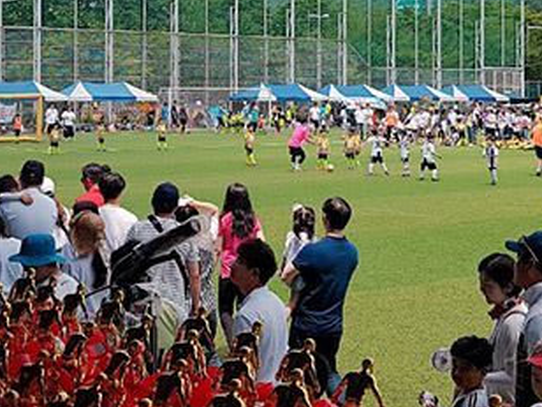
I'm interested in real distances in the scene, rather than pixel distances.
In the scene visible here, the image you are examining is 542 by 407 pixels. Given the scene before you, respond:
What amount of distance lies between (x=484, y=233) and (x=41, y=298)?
15.4m

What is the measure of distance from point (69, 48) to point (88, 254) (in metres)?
60.6

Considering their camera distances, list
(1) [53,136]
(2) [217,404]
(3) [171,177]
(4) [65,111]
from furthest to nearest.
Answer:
(4) [65,111] → (1) [53,136] → (3) [171,177] → (2) [217,404]

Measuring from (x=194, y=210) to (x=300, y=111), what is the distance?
58.9 m

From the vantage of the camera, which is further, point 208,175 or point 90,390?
point 208,175

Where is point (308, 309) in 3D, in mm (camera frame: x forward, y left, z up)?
(8586, -251, -705)

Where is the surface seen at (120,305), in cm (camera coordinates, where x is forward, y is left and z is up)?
(616, 73, -50)

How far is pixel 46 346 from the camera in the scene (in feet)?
17.8

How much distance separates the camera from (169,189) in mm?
9129

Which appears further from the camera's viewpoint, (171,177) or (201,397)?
(171,177)

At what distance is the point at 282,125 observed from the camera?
2652 inches

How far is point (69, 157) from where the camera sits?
40.7m

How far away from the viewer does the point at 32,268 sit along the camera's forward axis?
24.2 ft

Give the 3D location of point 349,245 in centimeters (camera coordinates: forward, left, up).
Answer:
(873, -53, -29)

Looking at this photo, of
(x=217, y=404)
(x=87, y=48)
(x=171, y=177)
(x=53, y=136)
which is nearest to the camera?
(x=217, y=404)

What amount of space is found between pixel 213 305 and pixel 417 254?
9.05m

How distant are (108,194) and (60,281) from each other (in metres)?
2.55

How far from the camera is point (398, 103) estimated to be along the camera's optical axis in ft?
252

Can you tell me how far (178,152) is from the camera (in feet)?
145

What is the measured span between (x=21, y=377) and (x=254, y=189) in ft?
79.0

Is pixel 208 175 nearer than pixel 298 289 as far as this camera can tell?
No

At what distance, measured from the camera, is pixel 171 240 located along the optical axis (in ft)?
27.1

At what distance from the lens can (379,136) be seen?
118 feet
